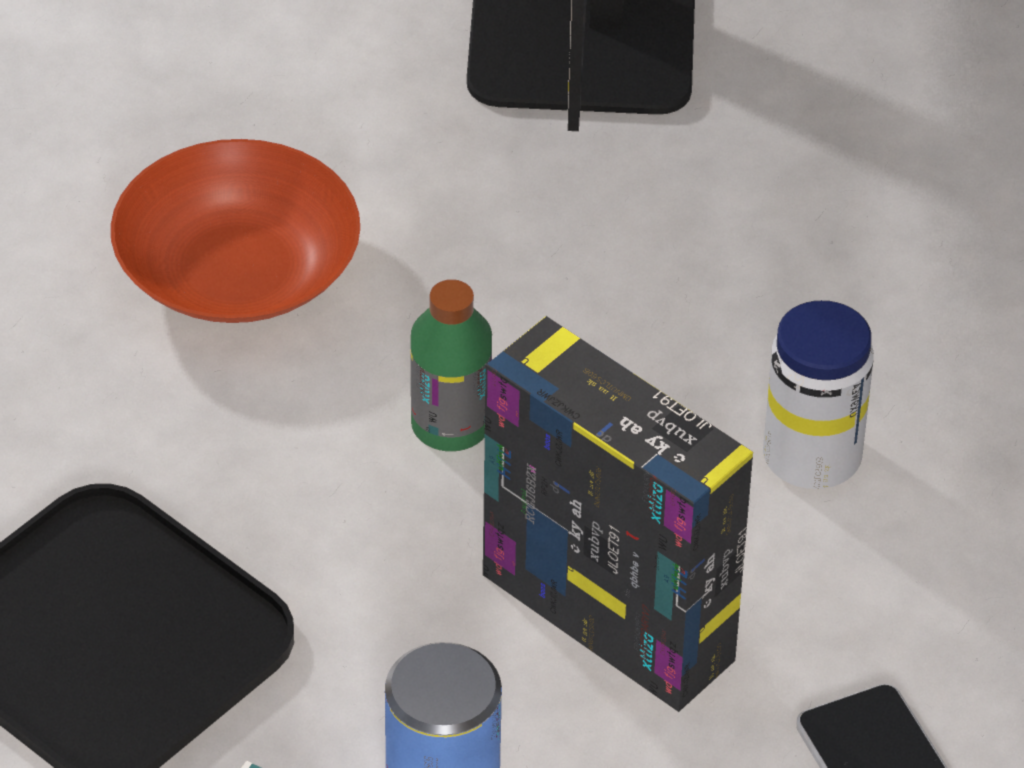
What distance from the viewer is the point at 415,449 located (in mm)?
2978

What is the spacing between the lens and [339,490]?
2.951 m

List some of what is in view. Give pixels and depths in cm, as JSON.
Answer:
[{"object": "bottle", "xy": [449, 369], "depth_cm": 291.4}, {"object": "jar", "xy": [818, 394], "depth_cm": 287.9}]

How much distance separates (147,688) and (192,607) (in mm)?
74

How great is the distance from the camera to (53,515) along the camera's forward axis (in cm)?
292.8

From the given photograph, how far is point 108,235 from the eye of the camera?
10.211 feet

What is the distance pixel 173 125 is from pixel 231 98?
5.1cm

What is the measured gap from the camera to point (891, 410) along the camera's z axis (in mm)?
3009

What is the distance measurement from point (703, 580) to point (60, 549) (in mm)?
461

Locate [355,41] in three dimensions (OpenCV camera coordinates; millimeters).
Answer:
(-119, -261, 3254)

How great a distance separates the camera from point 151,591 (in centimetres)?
288.5

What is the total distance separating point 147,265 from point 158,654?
1.141ft

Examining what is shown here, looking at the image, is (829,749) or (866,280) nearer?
(829,749)

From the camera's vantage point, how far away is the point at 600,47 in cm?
323.9

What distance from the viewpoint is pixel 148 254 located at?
121.29 inches

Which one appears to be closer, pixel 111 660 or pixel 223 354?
pixel 111 660

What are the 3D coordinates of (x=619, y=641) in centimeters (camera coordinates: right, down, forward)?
(7.1, 17.0, 282.6)
